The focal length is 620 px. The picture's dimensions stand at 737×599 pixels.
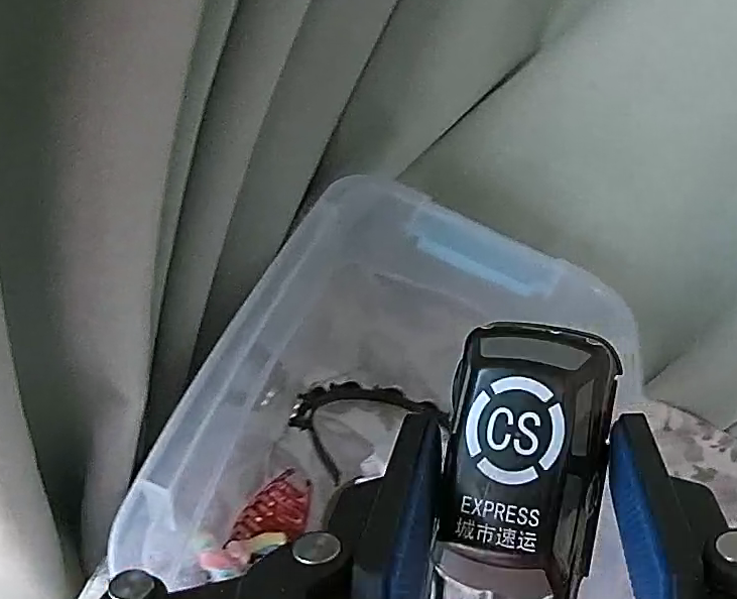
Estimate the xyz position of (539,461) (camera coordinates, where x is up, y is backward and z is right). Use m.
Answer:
(-0.028, -0.099, 0.028)

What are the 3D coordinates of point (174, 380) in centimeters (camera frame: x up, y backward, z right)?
(-6.1, -45.4, -14.9)

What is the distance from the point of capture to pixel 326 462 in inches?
16.25

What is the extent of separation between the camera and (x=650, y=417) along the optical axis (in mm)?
547

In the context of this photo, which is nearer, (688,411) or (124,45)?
(124,45)

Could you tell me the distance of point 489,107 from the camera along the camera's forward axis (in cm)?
42.2

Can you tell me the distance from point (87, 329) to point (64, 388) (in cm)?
5.0

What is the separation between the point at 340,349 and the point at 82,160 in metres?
0.302

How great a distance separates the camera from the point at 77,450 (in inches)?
13.46

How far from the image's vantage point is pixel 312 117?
1.428ft

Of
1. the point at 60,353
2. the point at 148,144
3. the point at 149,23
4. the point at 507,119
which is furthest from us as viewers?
the point at 507,119

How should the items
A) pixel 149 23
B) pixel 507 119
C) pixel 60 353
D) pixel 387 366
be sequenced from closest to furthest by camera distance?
pixel 149 23 < pixel 60 353 < pixel 507 119 < pixel 387 366

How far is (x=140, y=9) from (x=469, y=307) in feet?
1.020

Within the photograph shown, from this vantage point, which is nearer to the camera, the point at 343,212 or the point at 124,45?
the point at 124,45

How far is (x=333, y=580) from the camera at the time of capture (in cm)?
7.7

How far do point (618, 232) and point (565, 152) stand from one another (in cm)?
7.8

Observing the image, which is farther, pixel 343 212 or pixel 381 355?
pixel 381 355

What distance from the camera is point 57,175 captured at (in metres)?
0.216

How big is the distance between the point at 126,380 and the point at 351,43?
26.0 cm

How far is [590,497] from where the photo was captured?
0.102 m

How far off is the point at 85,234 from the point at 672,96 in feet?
1.159

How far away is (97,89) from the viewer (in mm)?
195

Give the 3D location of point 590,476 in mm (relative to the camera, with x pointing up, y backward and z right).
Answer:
(-32, -102, 38)
